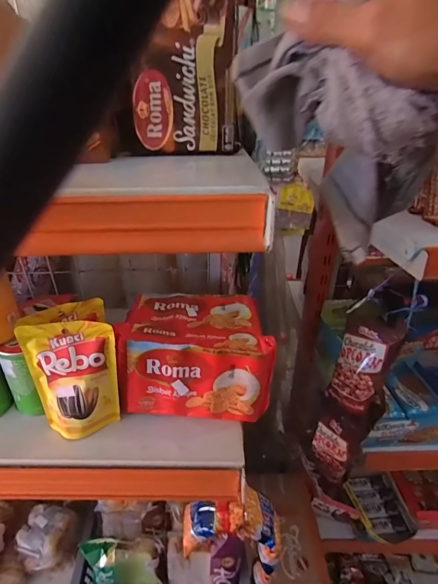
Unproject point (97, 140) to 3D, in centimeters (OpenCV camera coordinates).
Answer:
(-10.6, -13.0, 30.5)

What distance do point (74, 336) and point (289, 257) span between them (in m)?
0.940

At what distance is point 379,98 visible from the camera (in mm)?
204

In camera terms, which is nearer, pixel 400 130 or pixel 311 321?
pixel 400 130

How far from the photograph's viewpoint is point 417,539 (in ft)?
2.779

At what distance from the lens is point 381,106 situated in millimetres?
204

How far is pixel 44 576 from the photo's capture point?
50.3 centimetres

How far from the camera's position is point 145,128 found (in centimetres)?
34.1

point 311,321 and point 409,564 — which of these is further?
point 409,564

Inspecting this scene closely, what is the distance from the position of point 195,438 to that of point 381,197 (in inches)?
12.21

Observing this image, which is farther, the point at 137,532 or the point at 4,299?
the point at 137,532

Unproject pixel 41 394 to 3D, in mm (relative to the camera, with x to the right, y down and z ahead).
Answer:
(-204, 119, 379)

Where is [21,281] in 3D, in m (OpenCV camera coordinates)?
(-0.378, -0.017, 0.646)

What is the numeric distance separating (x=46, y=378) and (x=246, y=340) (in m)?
0.233

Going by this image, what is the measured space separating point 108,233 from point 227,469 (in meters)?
0.292

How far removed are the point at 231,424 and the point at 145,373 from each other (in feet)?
0.403

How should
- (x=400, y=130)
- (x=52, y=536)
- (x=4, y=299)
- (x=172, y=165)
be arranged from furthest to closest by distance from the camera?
(x=52, y=536)
(x=4, y=299)
(x=172, y=165)
(x=400, y=130)

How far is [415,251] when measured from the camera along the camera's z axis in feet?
1.525

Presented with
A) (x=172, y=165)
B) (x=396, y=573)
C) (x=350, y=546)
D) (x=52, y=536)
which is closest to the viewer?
(x=172, y=165)

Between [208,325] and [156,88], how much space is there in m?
0.262

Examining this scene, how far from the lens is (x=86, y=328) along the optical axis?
13.91 inches

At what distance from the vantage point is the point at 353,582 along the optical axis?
3.363ft

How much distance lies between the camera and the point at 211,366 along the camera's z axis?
1.303 ft
